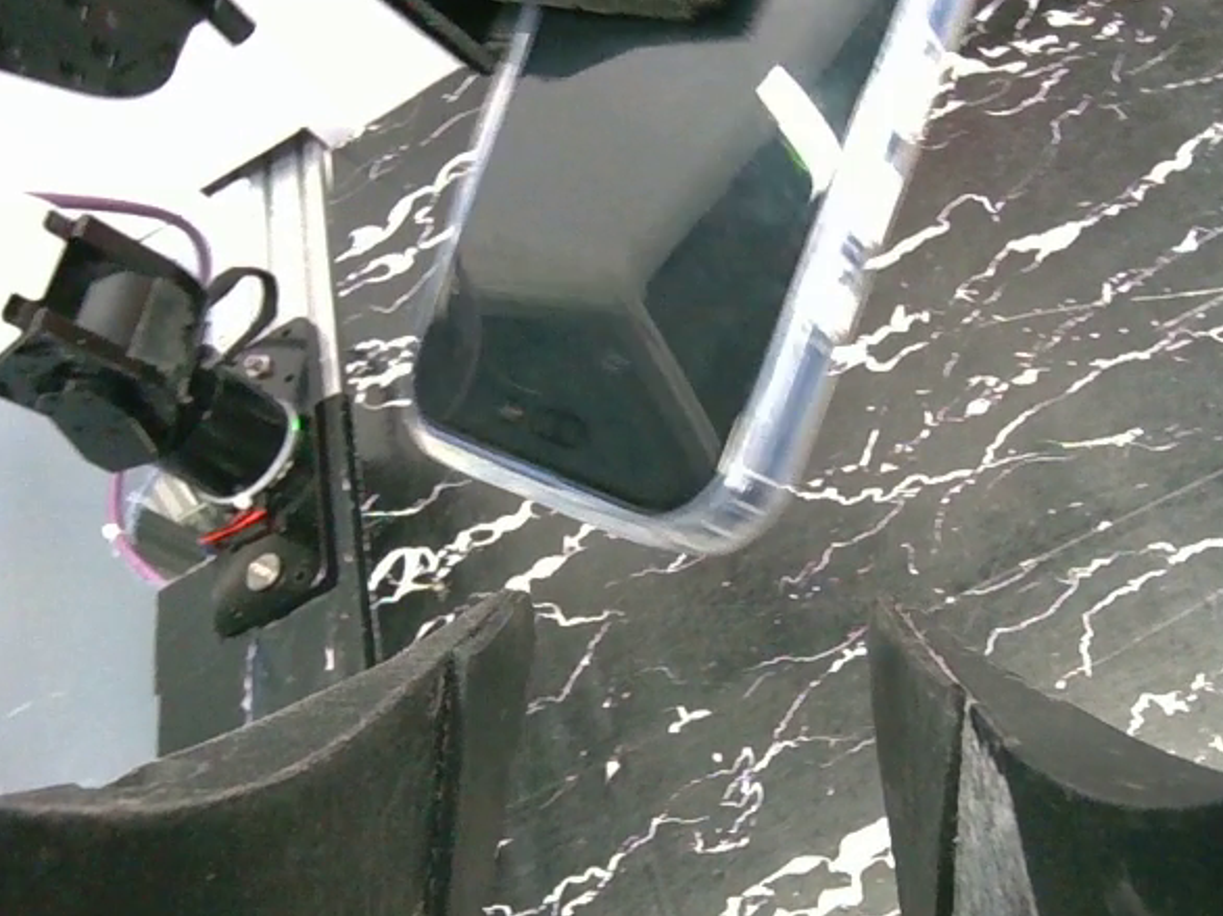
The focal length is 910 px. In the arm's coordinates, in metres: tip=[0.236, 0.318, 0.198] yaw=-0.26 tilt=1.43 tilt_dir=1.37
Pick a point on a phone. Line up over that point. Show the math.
Phone: pixel (696, 151)
Where the gripper would land: (697, 610)
Gap right in the image ≈ 0.022 m
Gap up in the image ≈ 0.040 m
Image right, in the arm's axes = (cos(yaw), sin(yaw)) = (cos(-0.26), sin(-0.26)) = (0.966, -0.257)
Image up, in the arm's axes = (-sin(yaw), cos(yaw)) = (0.257, 0.966)
Move = gap right * image right + gap up * image up = 0.022 * (0.966, -0.257) + 0.040 * (0.257, 0.966) = (0.032, 0.033) m
Goal = tip + move = (0.236, 0.318) + (0.032, 0.033) = (0.268, 0.351) m
Length of the move = sqrt(0.032^2 + 0.033^2) = 0.046 m
Lined up before moving (within 0.02 m)? 0.046 >= 0.02, so no
